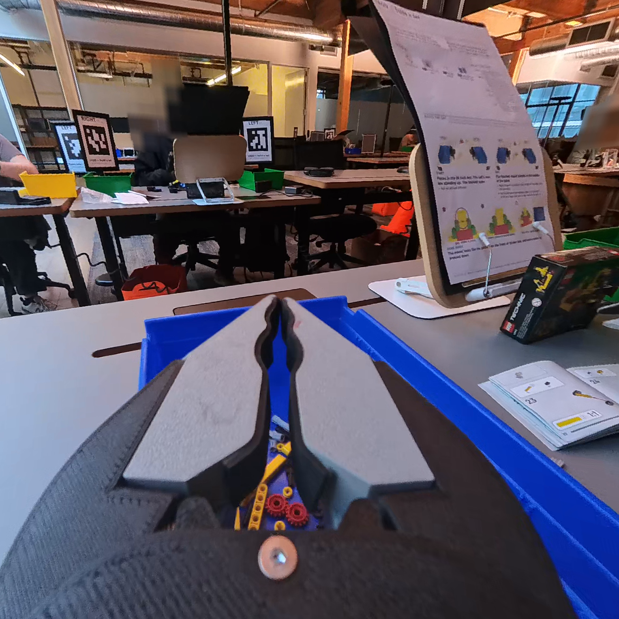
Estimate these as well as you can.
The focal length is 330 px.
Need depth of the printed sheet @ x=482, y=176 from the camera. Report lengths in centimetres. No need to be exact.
Close to 53 cm.

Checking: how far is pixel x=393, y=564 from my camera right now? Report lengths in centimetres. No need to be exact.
5 cm or so.

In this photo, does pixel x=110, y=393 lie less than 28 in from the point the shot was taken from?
yes

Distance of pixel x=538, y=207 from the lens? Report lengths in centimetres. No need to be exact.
Pixel x=538, y=207 sits about 60 cm away.

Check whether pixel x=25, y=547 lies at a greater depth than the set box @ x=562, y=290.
no

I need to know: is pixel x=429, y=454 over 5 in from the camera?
no

